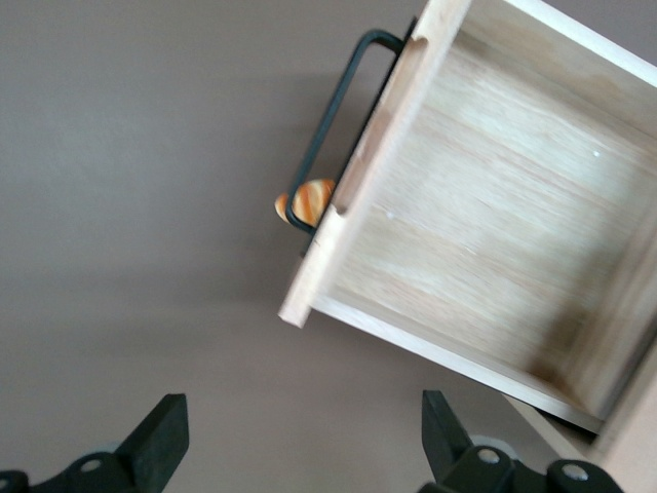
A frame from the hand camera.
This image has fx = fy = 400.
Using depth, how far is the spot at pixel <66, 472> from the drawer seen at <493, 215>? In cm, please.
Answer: Somewhere around 38 cm.
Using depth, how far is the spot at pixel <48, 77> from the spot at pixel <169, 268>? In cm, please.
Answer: Somewhere around 30 cm.
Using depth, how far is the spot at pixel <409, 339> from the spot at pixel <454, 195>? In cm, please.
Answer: Somewhere around 15 cm.
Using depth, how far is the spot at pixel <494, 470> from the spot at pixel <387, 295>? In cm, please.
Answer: Somewhere around 29 cm.
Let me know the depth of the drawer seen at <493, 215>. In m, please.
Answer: I'd say 0.39 m.
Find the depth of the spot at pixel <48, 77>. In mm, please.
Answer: Close to 528 mm.
